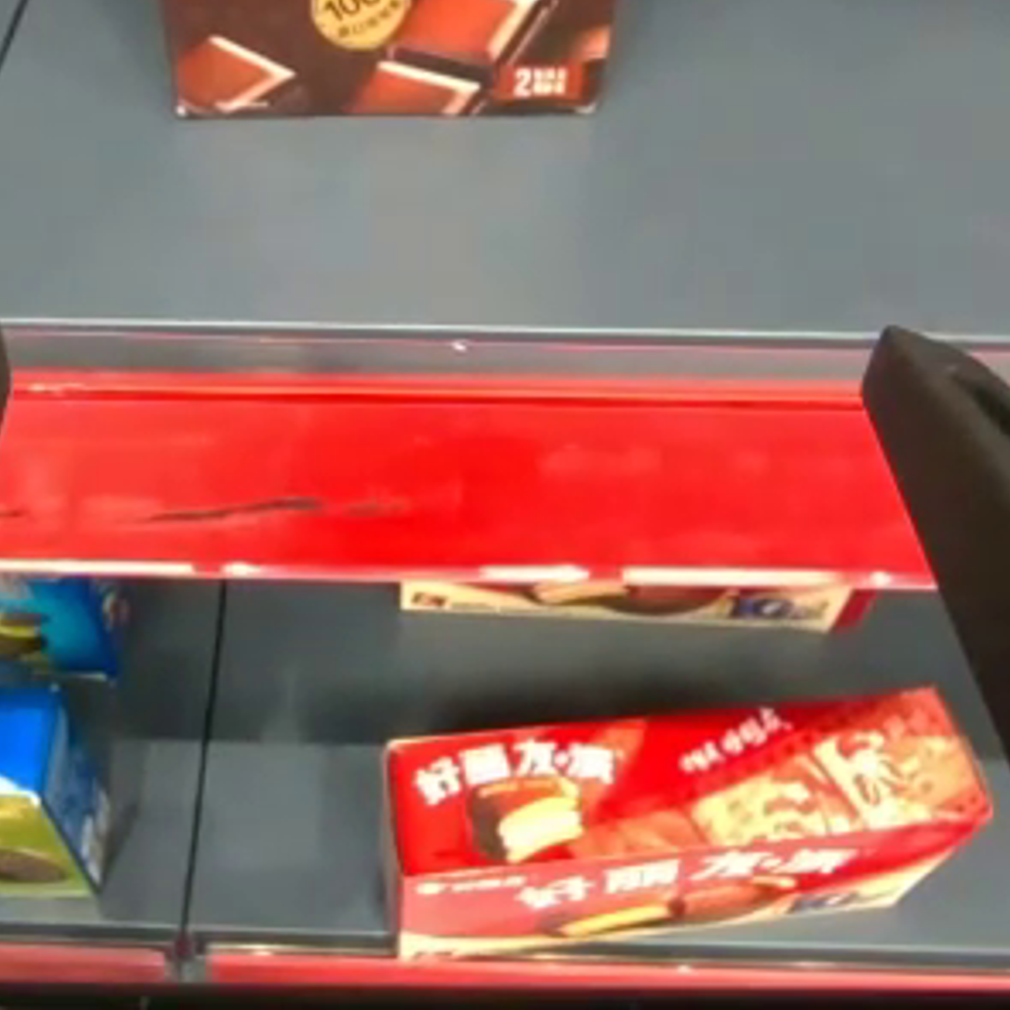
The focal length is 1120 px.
**Question:** Give an estimate of the overall length of the red box. (in millimeters)
**Answer:** Roughly 250 mm

